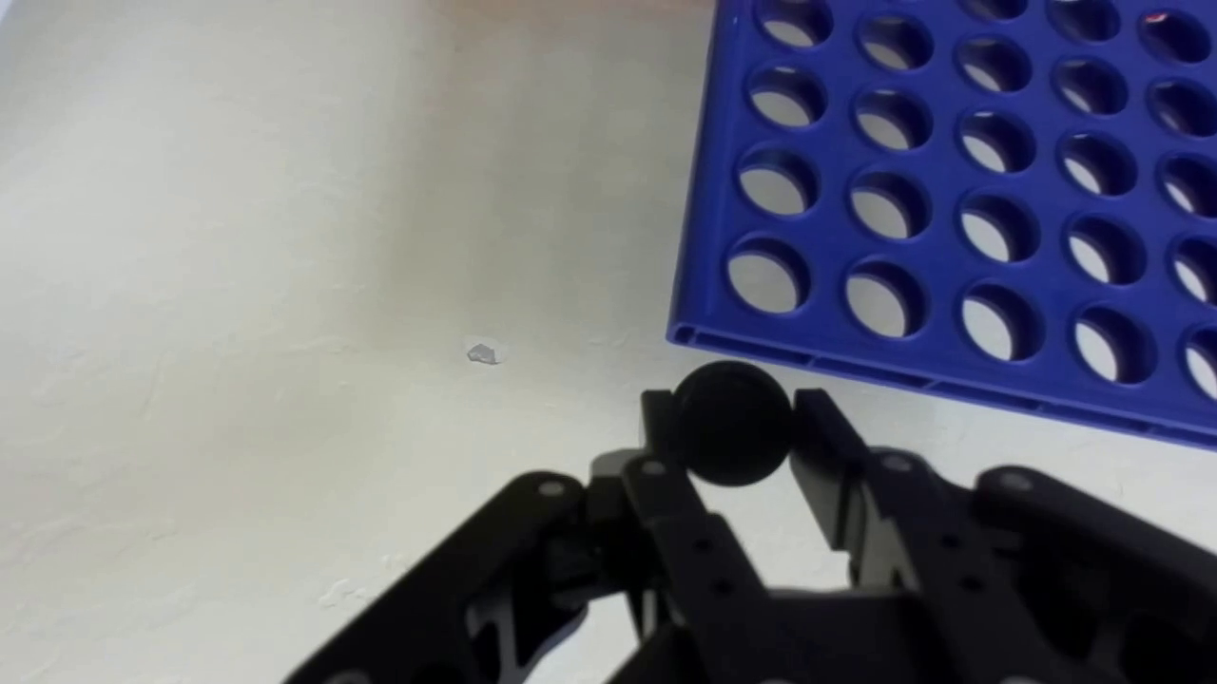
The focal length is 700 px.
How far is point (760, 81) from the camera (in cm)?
22.1
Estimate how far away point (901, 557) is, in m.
0.10
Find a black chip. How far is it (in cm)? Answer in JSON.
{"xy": [733, 427], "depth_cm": 16.9}
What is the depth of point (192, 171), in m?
0.32
